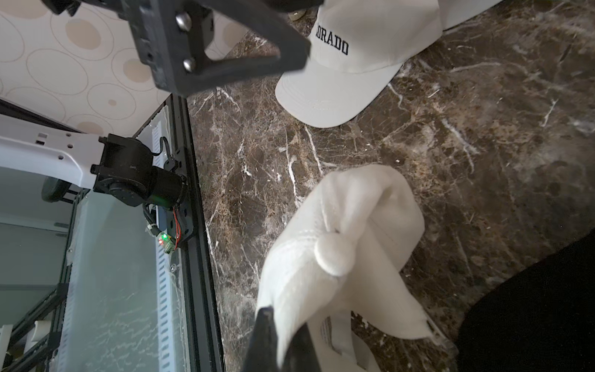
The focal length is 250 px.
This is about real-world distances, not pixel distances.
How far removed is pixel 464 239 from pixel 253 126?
1.072ft

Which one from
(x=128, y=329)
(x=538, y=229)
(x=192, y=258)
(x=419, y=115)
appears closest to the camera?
(x=538, y=229)

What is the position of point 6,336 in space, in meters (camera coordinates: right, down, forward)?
(-0.832, 0.400, 0.658)

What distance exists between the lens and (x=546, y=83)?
0.236 metres

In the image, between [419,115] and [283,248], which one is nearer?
[283,248]

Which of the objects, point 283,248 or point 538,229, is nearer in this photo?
point 283,248

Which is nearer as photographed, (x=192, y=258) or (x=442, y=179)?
(x=442, y=179)

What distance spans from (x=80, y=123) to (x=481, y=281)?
2.790ft

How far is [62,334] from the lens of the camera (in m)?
0.557

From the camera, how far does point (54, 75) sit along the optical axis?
0.505 metres

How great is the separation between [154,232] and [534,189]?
52.1 centimetres

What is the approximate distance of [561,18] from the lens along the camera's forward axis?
244 mm

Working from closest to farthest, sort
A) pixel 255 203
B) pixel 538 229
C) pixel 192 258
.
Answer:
pixel 538 229 < pixel 255 203 < pixel 192 258

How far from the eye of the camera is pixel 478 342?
0.657 ft

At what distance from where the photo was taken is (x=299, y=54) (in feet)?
0.433

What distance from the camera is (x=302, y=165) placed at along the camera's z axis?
0.347 meters

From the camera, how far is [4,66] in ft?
1.508

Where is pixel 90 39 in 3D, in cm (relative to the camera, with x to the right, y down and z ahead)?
(-43.9, -28.9, 48.4)

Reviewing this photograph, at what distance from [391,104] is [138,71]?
0.590 m

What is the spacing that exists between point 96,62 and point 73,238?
0.491 meters

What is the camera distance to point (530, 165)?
0.736 feet

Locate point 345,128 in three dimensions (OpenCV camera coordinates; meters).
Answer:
(0.062, -0.071, 0.329)

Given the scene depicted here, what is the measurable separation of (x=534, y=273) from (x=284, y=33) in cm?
23.0
